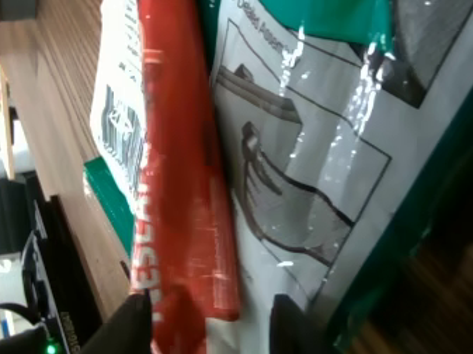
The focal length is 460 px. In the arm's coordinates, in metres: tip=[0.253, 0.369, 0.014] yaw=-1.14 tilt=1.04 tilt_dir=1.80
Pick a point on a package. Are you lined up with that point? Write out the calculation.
Package: at (390, 3)
Going straight down, the gripper lands at: (270, 293)
Gap right in the picture: about 0.028 m
Gap up in the picture: about 0.062 m
Picture right, in the arm's axes = (cos(yaw), sin(yaw)) = (cos(-1.14), sin(-1.14)) = (0.418, -0.909)
Picture up, in the arm's axes = (-sin(yaw), cos(yaw)) = (0.909, 0.418)
Move = gap right * picture right + gap up * picture up = 0.028 * (0.418, -0.909) + 0.062 * (0.909, 0.418) = (0.068, 0.000) m
Goal = tip + move = (0.253, 0.369) + (0.068, 0.000) = (0.321, 0.369) m
Distance to move = sqrt(0.068^2 + 0.000^2) = 0.068 m
Lined up (within 0.02 m)? 0.068 >= 0.02, so no
